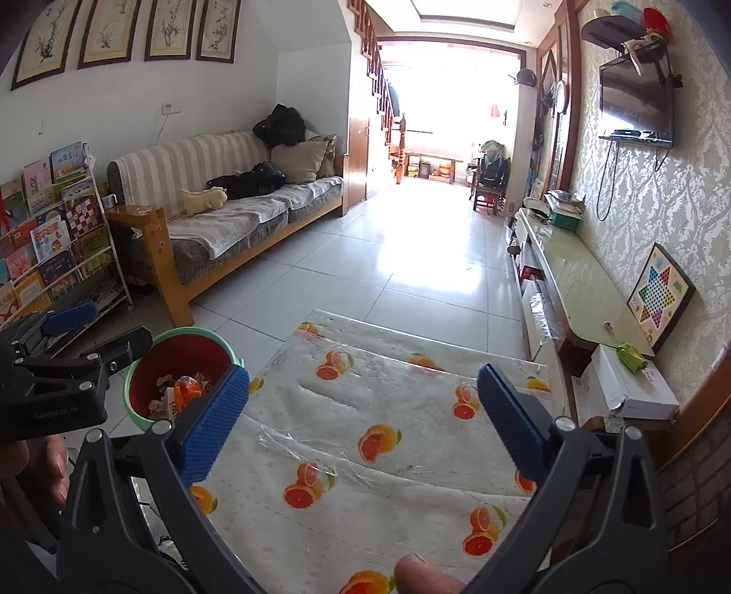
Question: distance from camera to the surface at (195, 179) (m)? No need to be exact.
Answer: 1.5 metres.

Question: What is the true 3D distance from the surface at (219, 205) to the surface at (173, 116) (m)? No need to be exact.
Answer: 0.9 metres.

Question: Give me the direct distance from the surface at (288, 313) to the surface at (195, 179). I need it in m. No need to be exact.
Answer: 1.1 metres.

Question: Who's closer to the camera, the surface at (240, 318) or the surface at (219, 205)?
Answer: The surface at (240, 318).

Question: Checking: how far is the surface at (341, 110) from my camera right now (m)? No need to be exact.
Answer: 2.2 metres.

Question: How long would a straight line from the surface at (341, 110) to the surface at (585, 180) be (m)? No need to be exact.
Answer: 2.1 metres.

